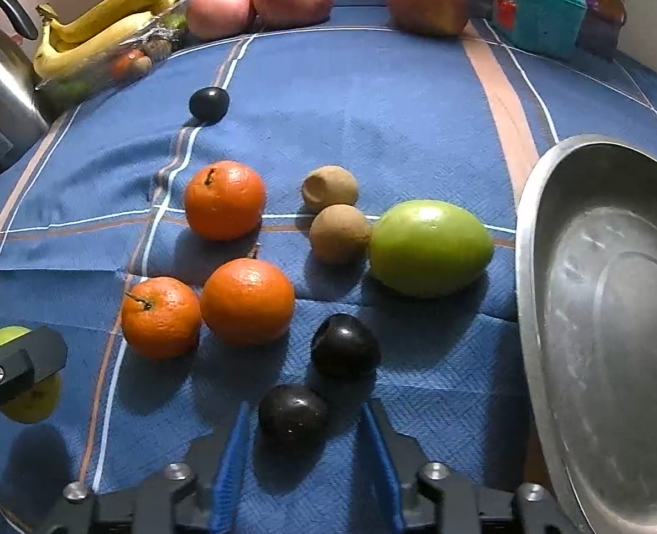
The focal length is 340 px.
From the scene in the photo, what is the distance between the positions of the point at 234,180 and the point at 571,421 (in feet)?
0.604

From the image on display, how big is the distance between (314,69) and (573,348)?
9.58 inches

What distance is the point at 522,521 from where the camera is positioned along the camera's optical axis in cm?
5.1

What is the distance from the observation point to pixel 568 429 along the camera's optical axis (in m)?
0.106

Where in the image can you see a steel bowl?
(635, 361)

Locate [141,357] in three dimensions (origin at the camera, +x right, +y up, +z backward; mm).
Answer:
(-90, -42, -141)

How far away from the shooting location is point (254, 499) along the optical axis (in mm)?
109

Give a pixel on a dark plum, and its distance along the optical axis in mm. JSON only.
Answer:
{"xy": [292, 415], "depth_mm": 110}

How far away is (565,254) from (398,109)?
0.418ft

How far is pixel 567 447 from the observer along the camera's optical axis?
102mm

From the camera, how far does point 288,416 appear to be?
0.110 metres

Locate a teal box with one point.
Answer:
[538,16]

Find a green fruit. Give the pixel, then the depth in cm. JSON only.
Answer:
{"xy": [431, 256], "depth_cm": 11.9}

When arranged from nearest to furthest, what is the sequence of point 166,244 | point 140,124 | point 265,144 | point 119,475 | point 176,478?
point 176,478 < point 119,475 < point 166,244 < point 265,144 < point 140,124

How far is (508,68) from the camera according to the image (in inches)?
8.58

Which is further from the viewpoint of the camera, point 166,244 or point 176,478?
point 166,244

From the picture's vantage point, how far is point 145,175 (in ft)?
0.645

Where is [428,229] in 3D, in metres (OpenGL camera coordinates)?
(0.036, 0.014, -0.121)

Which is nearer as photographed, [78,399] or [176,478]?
[176,478]

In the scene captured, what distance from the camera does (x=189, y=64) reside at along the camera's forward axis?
0.269m

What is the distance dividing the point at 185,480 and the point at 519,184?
19.6cm
